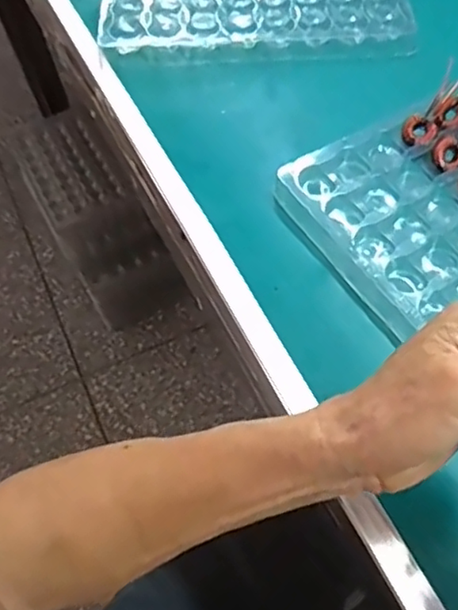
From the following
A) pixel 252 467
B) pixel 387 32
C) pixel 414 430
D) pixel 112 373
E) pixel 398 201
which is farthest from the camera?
pixel 112 373

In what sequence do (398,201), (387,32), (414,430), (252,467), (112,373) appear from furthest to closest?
(112,373)
(387,32)
(398,201)
(252,467)
(414,430)

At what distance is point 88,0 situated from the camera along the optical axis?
0.617 meters

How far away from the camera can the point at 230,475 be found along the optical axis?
0.975 feet

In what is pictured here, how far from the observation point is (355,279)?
0.417 metres

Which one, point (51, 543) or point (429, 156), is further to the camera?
point (429, 156)

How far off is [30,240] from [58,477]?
109.9 cm

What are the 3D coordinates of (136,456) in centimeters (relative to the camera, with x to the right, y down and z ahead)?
(-4.6, 7.8, 32.4)

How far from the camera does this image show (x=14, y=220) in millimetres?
1393

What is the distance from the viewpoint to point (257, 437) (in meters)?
0.294

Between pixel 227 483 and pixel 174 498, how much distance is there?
28 millimetres

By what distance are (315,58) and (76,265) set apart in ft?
2.215

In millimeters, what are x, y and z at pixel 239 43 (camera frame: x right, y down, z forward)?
(11, -238, 555)

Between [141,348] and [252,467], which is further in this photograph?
[141,348]

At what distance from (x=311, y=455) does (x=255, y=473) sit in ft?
0.100

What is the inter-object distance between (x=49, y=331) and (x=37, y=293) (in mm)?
102

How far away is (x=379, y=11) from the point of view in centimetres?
56.7

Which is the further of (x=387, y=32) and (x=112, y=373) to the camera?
(x=112, y=373)

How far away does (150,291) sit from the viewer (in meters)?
1.276

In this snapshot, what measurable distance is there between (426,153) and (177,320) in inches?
32.20

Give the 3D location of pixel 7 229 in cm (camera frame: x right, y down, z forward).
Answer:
(-47.3, -16.4, 138.3)

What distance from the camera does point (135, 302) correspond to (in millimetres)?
1260

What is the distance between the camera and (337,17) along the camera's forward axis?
0.567 meters
